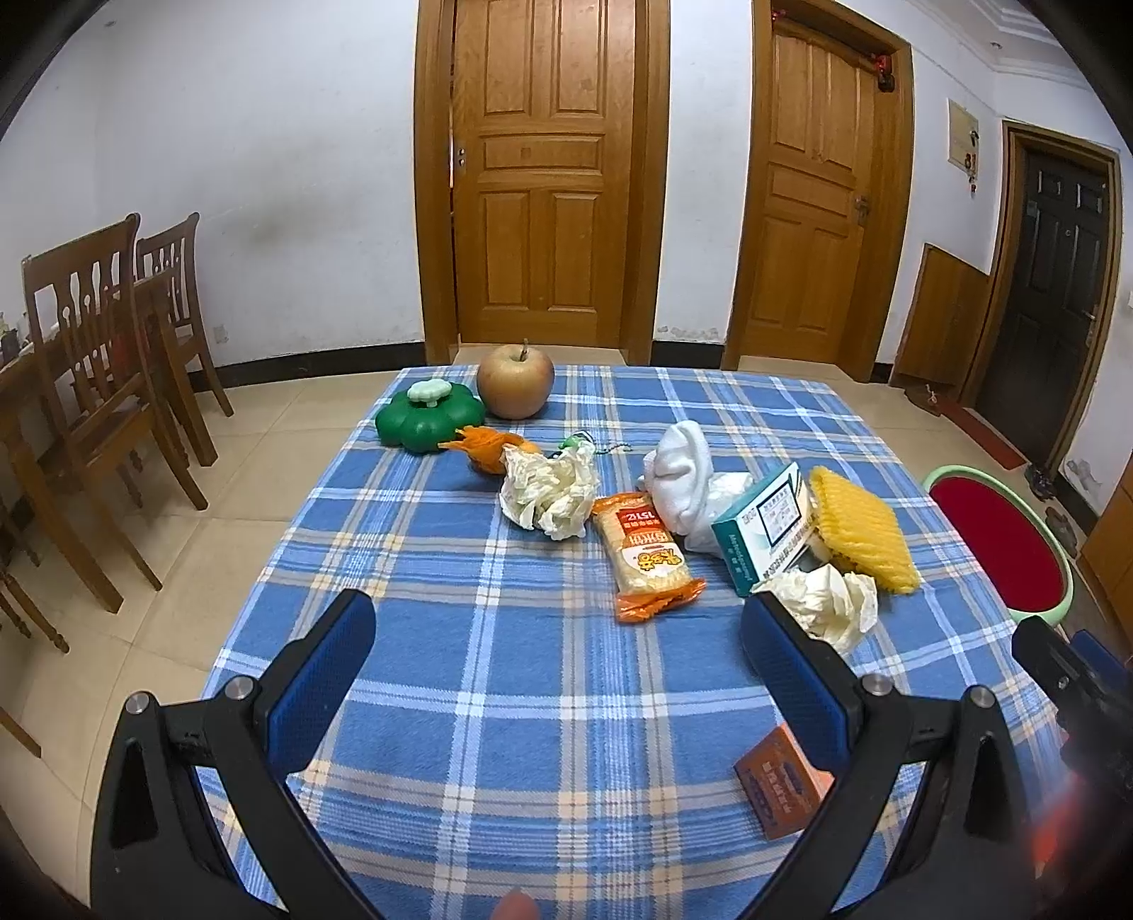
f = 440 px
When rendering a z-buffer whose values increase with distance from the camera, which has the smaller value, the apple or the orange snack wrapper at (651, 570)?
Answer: The orange snack wrapper.
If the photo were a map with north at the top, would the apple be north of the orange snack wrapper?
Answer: Yes.
